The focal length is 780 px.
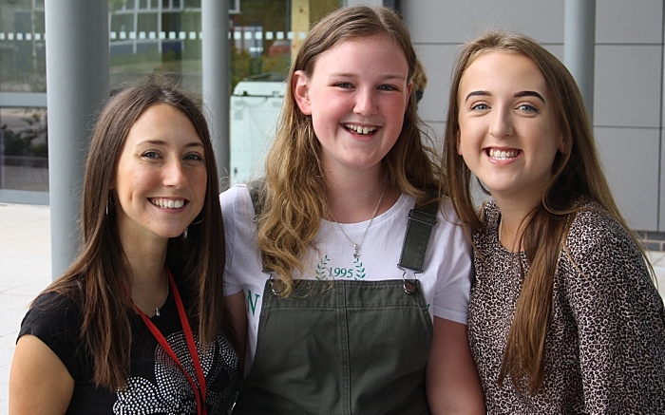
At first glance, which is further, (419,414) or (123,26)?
(123,26)

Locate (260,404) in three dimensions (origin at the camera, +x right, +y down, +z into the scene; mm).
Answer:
(-208, 572, 2275)

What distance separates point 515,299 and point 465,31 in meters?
6.64

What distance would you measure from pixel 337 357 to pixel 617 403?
0.74m

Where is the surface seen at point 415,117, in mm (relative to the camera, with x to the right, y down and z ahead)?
(273, -296, 2570)

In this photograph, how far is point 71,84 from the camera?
8.50ft

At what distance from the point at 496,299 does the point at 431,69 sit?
21.5ft

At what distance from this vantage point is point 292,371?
2197 mm

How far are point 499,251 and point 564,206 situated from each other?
0.24 m

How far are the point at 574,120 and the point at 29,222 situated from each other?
26.6ft

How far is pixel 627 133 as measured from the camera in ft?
26.3

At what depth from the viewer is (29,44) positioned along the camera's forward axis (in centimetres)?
1014

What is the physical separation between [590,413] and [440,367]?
505 mm

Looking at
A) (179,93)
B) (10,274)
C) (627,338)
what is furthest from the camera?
(10,274)

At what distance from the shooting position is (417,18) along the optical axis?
332 inches

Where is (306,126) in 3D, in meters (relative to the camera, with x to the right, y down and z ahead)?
(-0.08, -0.26, 2.50)

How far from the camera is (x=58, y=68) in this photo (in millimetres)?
2598

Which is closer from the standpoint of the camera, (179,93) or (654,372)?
(654,372)

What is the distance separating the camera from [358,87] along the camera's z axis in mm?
2260

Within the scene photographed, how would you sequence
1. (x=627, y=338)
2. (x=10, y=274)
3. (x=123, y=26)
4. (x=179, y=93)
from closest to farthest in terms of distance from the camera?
(x=627, y=338) < (x=179, y=93) < (x=10, y=274) < (x=123, y=26)

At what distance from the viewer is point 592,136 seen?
7.34 feet

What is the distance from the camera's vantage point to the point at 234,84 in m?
9.45
